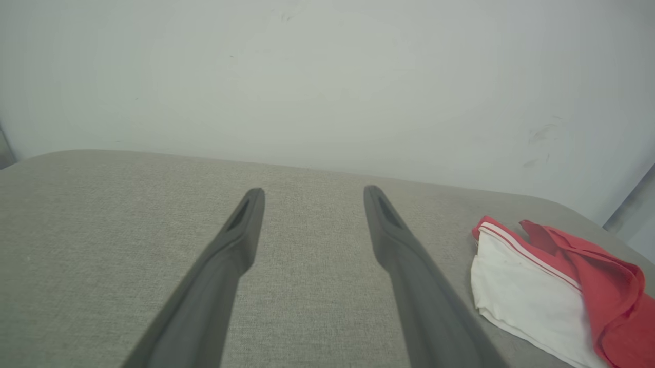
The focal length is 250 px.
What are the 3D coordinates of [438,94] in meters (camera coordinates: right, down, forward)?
(0.271, -0.221, 0.608)

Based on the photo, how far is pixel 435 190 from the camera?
482 mm

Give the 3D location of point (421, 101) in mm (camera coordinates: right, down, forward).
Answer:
(232, -204, 613)

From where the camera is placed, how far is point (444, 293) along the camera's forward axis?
0.06m

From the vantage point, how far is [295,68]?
546 mm

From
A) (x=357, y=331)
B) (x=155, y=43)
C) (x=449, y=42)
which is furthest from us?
(x=449, y=42)

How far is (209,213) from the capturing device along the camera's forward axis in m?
0.30

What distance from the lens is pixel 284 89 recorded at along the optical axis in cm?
56.6

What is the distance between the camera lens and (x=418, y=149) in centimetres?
67.8

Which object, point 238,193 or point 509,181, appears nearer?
point 238,193

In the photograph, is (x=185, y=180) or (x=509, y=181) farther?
(x=509, y=181)

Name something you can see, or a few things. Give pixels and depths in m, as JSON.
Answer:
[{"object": "garment", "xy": [564, 291], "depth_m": 0.251}]

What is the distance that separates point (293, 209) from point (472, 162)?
1.977 feet

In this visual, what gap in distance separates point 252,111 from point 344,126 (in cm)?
22.1

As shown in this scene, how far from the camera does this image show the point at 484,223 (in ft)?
1.06

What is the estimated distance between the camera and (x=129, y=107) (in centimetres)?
55.2

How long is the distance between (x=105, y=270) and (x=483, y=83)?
775 mm

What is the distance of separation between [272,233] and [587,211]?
117.1cm
